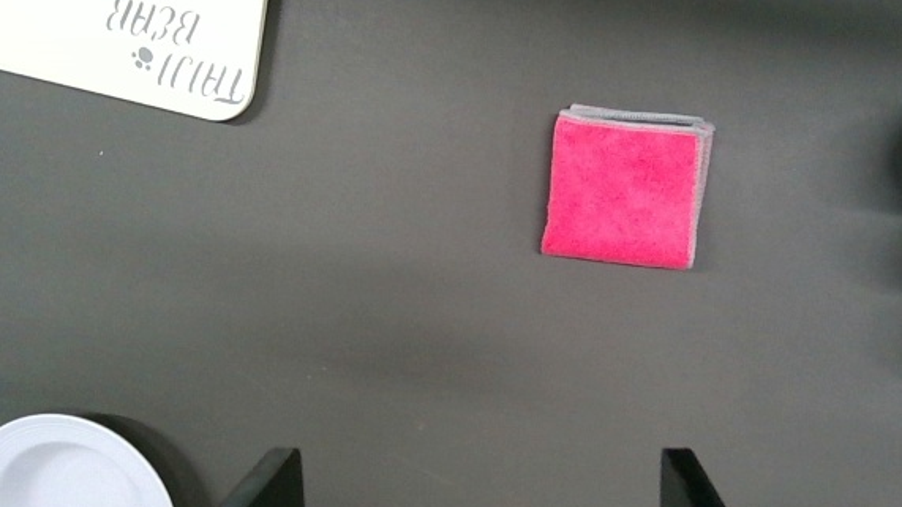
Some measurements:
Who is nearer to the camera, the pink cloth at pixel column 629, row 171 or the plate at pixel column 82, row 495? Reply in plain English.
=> Between the pink cloth at pixel column 629, row 171 and the plate at pixel column 82, row 495, the one that comes first in depth is the pink cloth.
